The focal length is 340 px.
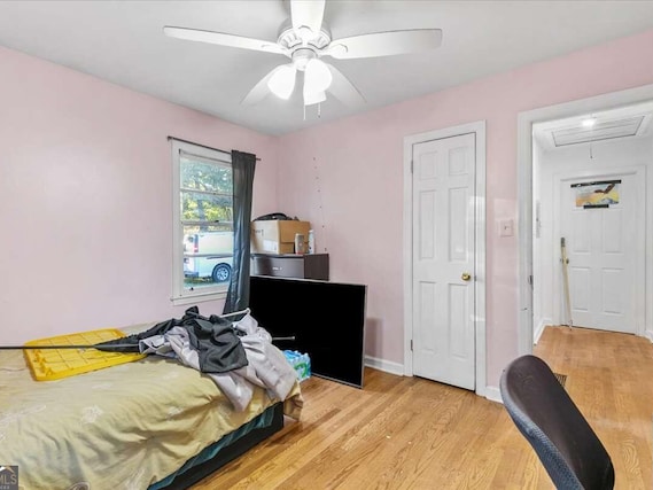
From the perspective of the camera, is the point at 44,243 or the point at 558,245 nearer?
the point at 44,243

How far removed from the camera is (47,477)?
1.14 m

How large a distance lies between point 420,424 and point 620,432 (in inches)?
47.6

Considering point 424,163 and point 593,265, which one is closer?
point 424,163

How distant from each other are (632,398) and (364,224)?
2.47m

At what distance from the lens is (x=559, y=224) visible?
199 inches

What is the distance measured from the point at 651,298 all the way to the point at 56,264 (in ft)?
20.2

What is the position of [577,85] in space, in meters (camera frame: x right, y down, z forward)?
(1.67, -1.06, 2.37)

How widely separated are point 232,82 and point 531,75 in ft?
7.23

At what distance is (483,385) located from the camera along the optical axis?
275 cm

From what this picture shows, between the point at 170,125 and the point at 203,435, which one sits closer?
the point at 203,435

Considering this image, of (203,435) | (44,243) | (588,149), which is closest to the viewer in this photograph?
(203,435)

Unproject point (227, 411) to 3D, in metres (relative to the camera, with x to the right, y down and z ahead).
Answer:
(-0.52, 0.88, 1.80)

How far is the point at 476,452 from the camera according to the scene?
2055mm

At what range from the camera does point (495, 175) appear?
2.70 meters

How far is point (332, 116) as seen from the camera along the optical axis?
11.4ft

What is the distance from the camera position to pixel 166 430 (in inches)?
59.3

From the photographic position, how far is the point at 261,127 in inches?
148

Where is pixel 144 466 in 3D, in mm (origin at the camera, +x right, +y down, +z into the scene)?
(-779, 943, 1437)

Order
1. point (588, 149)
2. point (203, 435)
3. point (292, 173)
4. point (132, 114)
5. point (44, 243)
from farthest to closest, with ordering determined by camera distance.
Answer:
point (588, 149) → point (292, 173) → point (132, 114) → point (44, 243) → point (203, 435)

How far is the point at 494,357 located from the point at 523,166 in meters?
1.45

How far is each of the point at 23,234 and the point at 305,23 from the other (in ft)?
7.29

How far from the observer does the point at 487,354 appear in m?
2.75
